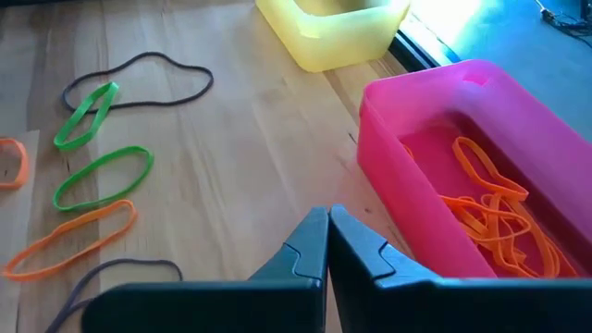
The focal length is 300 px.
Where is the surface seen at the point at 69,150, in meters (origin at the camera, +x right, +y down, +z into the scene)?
(-0.189, -0.013, 0.242)

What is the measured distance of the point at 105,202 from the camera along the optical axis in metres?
0.22

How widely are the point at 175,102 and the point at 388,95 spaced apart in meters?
0.19

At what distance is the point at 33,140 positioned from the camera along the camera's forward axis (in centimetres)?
24.5

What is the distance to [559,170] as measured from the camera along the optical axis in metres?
0.22

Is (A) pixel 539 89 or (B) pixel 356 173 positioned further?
(A) pixel 539 89

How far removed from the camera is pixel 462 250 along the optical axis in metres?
0.16

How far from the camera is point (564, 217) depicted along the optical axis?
22.1 centimetres

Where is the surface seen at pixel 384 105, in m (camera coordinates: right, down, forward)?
(0.064, -0.048, 0.235)

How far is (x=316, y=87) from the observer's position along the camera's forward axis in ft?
1.02

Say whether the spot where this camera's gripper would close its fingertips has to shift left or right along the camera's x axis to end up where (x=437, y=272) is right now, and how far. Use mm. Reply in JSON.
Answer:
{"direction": "right", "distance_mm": 76}

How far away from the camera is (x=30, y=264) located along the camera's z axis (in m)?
0.19

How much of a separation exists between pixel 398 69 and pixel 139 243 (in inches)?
11.93

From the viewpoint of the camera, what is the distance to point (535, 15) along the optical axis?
2268mm

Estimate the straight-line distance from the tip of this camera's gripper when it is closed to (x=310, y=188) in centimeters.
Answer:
13.1

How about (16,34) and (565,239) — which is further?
(16,34)

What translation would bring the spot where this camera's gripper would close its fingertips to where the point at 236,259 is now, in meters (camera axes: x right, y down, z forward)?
(-0.055, 0.044, 0.094)

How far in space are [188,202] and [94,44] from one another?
23.3 cm

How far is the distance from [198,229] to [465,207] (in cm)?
20.0

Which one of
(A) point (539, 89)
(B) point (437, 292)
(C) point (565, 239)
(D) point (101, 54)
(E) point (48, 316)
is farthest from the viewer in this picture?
(A) point (539, 89)

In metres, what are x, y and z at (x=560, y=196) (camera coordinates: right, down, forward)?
(0.191, 0.022, 0.221)

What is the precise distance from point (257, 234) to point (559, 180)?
8.81 inches

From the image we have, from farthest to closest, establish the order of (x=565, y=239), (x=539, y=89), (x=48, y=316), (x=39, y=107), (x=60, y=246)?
(x=539, y=89), (x=39, y=107), (x=565, y=239), (x=60, y=246), (x=48, y=316)

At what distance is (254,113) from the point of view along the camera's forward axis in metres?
0.28

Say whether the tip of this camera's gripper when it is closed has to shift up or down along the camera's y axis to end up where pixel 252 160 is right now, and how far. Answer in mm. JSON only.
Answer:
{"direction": "up", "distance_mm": 24}

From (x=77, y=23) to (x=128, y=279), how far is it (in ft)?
1.05

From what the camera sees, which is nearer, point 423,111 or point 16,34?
point 423,111
